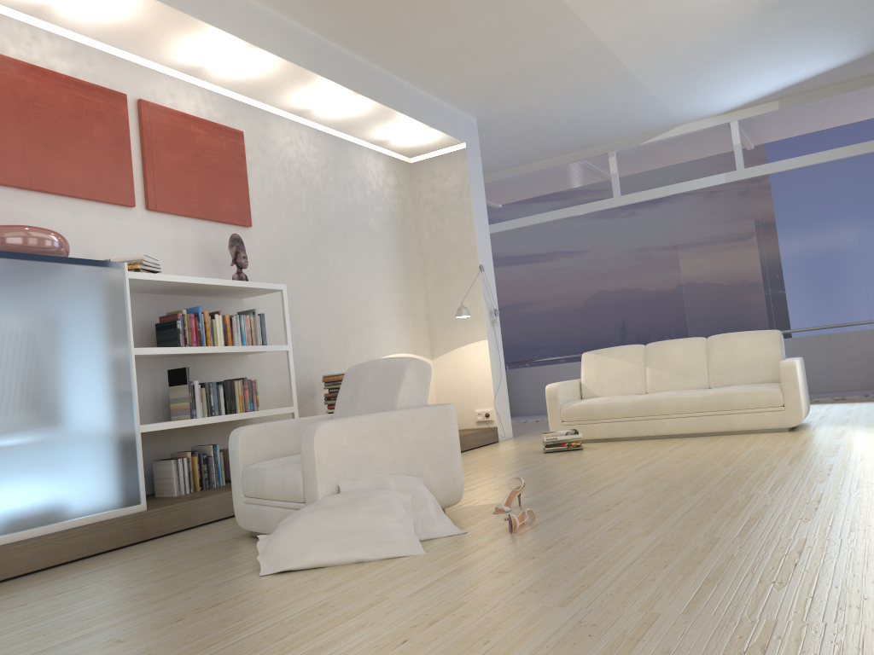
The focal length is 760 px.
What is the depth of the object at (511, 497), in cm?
394.8
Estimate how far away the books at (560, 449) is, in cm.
650.5
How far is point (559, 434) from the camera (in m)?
6.502
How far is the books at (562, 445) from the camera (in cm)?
650.3
